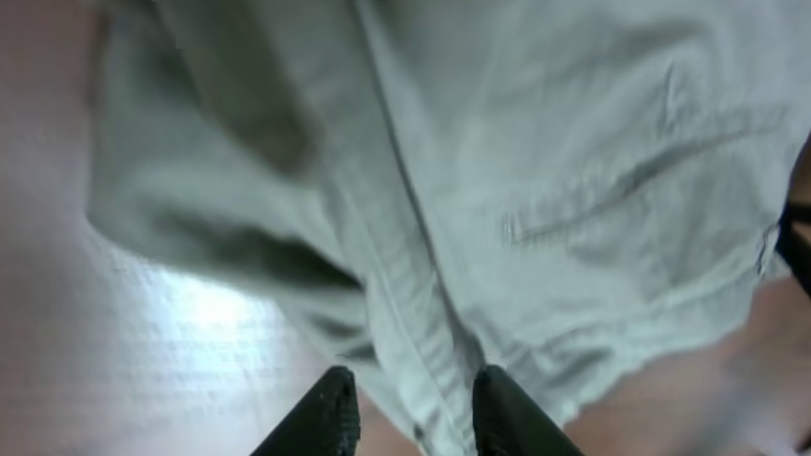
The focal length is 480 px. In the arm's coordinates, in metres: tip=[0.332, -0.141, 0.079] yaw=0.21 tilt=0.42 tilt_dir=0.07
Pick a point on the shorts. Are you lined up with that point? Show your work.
Shorts: pixel (531, 146)
Going straight down, the gripper lands at: (318, 218)
Offset right in the picture ≈ 0.082 m
Offset up in the picture ≈ 0.013 m
Picture right, in the arm's axes = (cos(yaw), sin(yaw)) = (cos(0.21), sin(0.21)) = (0.978, 0.208)
Picture up, in the arm's axes = (-sin(yaw), cos(yaw)) = (-0.208, 0.978)
Move = offset right * picture right + offset up * picture up = 0.082 * (0.978, 0.208) + 0.013 * (-0.208, 0.978) = (0.077, 0.030) m
Target = tip + move = (0.332, -0.141) + (0.077, 0.030) = (0.409, -0.111) m
Distance to move = sqrt(0.077^2 + 0.030^2) = 0.083 m
Lined up (within 0.02 m)? 0.083 >= 0.02, so no
